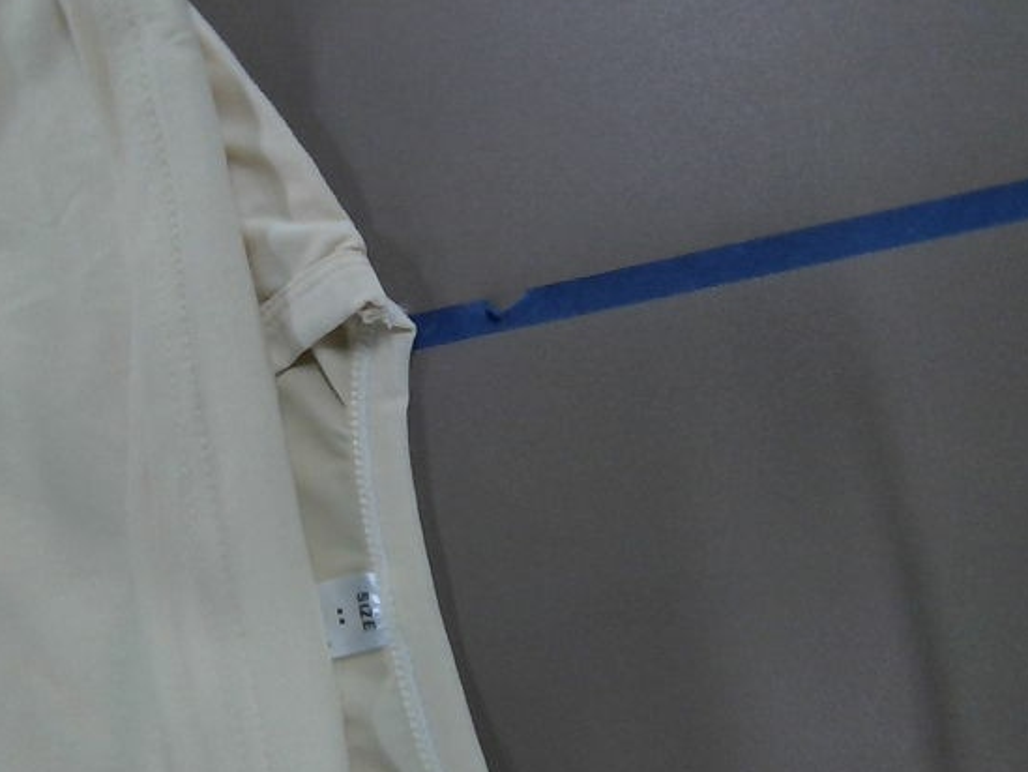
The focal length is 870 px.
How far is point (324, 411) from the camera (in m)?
0.239
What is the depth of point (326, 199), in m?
0.244
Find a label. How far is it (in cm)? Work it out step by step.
Location: (351, 604)
Edges: (344, 578), (361, 651)
Size in pixels = sqrt((361 - 344)**2 + (651 - 578)**2) = 75 px
Actual size ~ 1.9 cm
Distance = focal length * actual size / size in pixels = 870 * 1.9 / 75 = 22.0 cm
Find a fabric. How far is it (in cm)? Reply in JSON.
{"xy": [126, 345], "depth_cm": 24.5}
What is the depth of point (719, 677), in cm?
21.6
